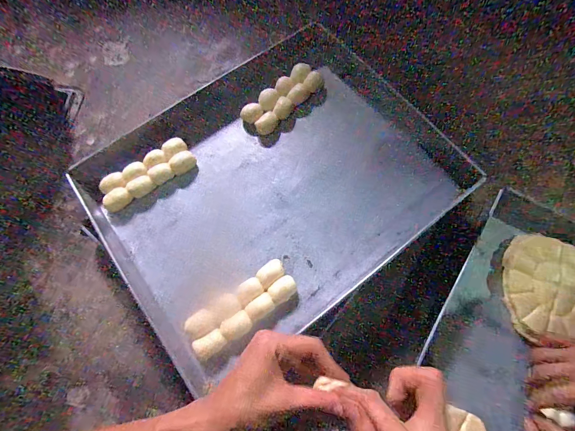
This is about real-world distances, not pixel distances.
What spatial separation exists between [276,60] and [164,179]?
28.9 cm

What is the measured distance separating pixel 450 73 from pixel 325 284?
390mm

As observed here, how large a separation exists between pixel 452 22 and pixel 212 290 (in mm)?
555

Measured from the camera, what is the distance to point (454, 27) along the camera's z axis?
0.479m

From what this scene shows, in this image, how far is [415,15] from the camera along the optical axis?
1.629 feet

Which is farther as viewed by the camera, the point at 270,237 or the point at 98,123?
the point at 98,123

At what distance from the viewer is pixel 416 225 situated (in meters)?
0.479

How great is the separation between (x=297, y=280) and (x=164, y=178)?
0.896 ft

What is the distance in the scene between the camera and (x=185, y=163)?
0.522 meters

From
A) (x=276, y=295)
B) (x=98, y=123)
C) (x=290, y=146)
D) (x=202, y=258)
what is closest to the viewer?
(x=276, y=295)

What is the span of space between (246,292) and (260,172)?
0.655ft

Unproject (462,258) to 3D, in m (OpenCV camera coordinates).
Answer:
(0.266, 0.066, 0.470)

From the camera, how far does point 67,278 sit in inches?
19.60

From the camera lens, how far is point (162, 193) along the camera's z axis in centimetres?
51.0

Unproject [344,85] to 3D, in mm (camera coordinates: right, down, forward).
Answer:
(102, -232, 555)

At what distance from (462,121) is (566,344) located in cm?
34.6

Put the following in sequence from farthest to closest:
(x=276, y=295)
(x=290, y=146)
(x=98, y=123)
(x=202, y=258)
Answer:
(x=98, y=123), (x=290, y=146), (x=202, y=258), (x=276, y=295)

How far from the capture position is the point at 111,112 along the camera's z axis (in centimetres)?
61.5

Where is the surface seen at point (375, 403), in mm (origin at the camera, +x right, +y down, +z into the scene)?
(72, 154, 254)

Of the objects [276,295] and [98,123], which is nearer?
[276,295]

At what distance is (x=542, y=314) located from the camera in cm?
46.5

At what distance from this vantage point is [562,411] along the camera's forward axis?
0.409m
